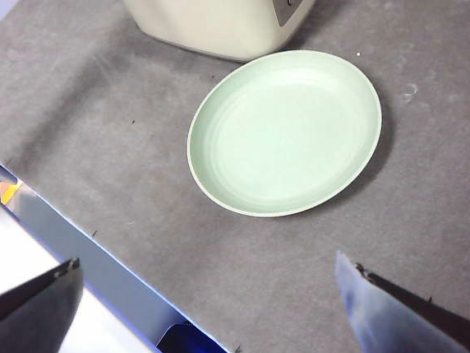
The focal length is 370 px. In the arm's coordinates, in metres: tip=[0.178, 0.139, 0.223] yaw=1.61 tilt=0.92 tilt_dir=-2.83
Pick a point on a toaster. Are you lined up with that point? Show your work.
Toaster: pixel (242, 30)
Spot straight below the gripper: (294, 345)
Error right in the picture ≈ -0.017 m
Error up in the picture ≈ 0.307 m
Picture right, in the arm's axes = (cos(yaw), sin(yaw)) = (cos(1.61), sin(1.61)) = (-0.039, 0.999)
Picture up, in the arm's axes = (-sin(yaw), cos(yaw)) = (-0.999, -0.039)
Move = error right × picture right + error up × picture up = -0.017 × (-0.039, 0.999) + 0.307 × (-0.999, -0.039) = (-0.306, -0.029) m
New position = tip + move = (0.178, 0.139) + (-0.306, -0.029) = (-0.128, 0.110) m
Length of the move = √((-0.306)² + (-0.029)²) = 0.307 m
Lined up (within 0.02 m)? 0.307 ≥ 0.02, so no
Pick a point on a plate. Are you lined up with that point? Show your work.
Plate: pixel (286, 131)
Spot straight below the gripper: (294, 345)
Error right in the picture ≈ 0.013 m (measured in the arm's xy plane; from this camera angle, the point appears left of the landing spot)
Error up in the picture ≈ 0.213 m
Picture right, in the arm's axes = (cos(yaw), sin(yaw)) = (cos(1.61), sin(1.61)) = (-0.039, 0.999)
Picture up, in the arm's axes = (-sin(yaw), cos(yaw)) = (-0.999, -0.039)
Move = error right × picture right + error up × picture up = 0.013 × (-0.039, 0.999) + 0.213 × (-0.999, -0.039) = (-0.213, 0.005) m
New position = tip + move = (0.178, 0.139) + (-0.213, 0.005) = (-0.035, 0.144) m
Length of the move = √((-0.213)² + 0.005²) = 0.213 m
Lined up (within 0.02 m)? 0.213 ≥ 0.02, so no
